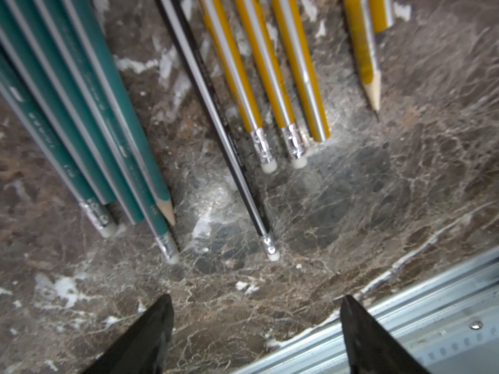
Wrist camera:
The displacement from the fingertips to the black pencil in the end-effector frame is 10 millimeters left, 58 millimeters up and 22 millimeters forward.
